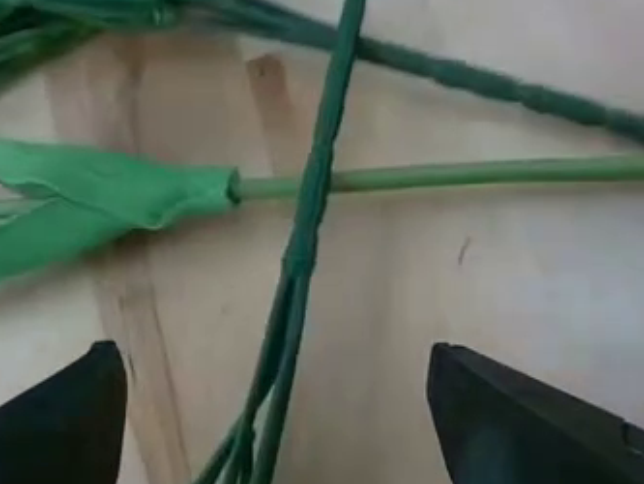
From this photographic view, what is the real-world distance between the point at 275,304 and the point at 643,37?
8.9 cm

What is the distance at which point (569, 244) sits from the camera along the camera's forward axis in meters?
0.128

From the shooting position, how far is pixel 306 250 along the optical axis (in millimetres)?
132

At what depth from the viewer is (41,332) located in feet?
0.493

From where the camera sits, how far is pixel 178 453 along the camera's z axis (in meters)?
0.136

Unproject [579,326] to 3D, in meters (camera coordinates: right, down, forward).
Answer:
(0.047, 0.016, 0.124)

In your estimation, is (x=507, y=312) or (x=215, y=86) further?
(x=215, y=86)

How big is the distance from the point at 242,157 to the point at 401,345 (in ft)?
0.184

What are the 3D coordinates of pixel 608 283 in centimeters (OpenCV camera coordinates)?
(5.2, 0.8, 12.5)

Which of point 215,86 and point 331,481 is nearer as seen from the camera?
point 331,481

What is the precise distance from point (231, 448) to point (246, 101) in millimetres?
80

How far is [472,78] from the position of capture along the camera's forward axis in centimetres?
13.6

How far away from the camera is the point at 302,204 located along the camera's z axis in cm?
13.4

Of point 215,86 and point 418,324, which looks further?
point 215,86

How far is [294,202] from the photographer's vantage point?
0.142 metres

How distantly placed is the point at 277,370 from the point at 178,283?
0.033 metres

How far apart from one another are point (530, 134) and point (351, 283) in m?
0.047

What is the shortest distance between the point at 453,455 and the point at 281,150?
0.251 ft

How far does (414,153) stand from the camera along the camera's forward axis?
13.8 centimetres

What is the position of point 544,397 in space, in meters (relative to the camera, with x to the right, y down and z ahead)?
(0.029, 0.021, 0.087)

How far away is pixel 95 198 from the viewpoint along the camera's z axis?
0.140 metres
